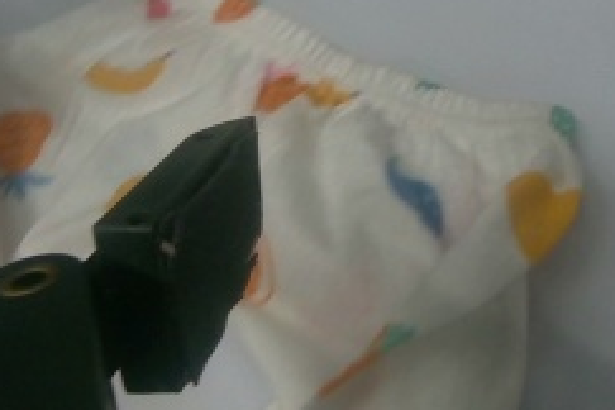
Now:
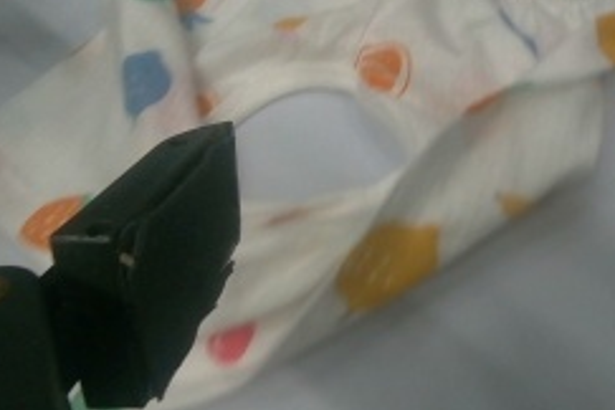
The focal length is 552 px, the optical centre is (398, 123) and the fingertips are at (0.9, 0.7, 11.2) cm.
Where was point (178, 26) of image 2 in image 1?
out of view
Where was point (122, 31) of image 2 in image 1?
out of view
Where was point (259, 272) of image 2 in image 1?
out of view
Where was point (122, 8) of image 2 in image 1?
out of view
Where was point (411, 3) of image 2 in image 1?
[277, 164]
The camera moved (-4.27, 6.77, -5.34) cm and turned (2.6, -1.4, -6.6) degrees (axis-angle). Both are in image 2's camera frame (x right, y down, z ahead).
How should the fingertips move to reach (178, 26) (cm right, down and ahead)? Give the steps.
Same point in image 1: out of view, so can't triangulate
Depth ≈ 24.4 cm
Right of the camera = (x - centre x) · depth / focal length = (178 - 398) · 24.4 / 552 = -9.7 cm
Down from the camera = (y - centre y) · depth / focal length = (26 - 123) · 24.4 / 552 = -4.3 cm
From the fingertips = (right, down, depth) - fingertips = (-9.7, -4.3, 24.4) - (0.9, 0.7, 11.2) = (-10.6, -5.0, 13.2) cm
If I closed now, would that point be between the fingertips? no
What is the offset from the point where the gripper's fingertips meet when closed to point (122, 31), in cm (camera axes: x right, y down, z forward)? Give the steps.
Same point in image 1: out of view, so can't triangulate
Depth ≈ 23.6 cm
Right of the camera = (x - centre x) · depth / focal length = (122 - 398) · 23.6 / 552 = -11.8 cm
Down from the camera = (y - centre y) · depth / focal length = (31 - 123) · 23.6 / 552 = -3.9 cm
From the fingertips = (right, down, depth) - fingertips = (-11.8, -3.9, 23.6) - (0.9, 0.7, 11.2) = (-12.7, -4.6, 12.4) cm
If I closed now, would that point be between the fingertips? no
